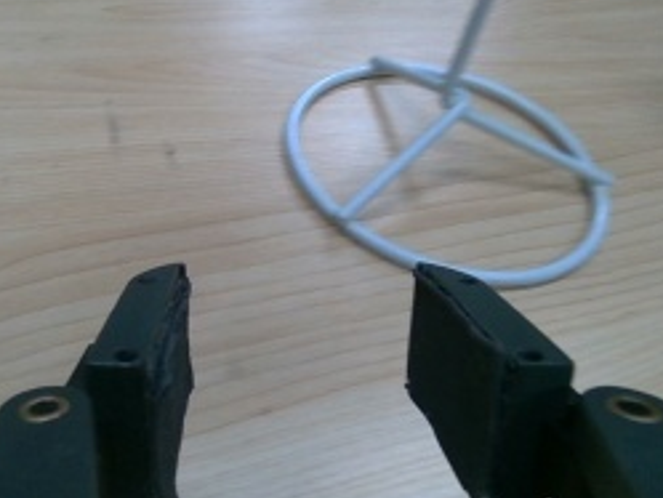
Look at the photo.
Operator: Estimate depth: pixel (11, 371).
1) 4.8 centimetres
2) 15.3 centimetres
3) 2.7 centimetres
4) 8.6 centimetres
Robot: 2) 15.3 centimetres
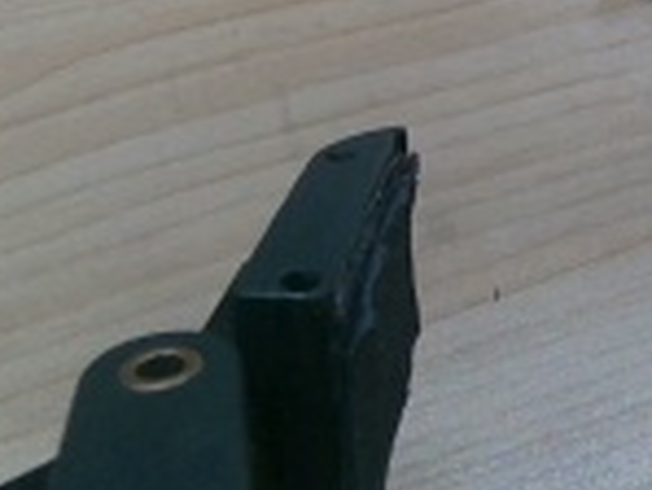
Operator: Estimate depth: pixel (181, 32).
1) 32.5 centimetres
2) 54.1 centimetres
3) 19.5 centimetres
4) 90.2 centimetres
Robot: 3) 19.5 centimetres
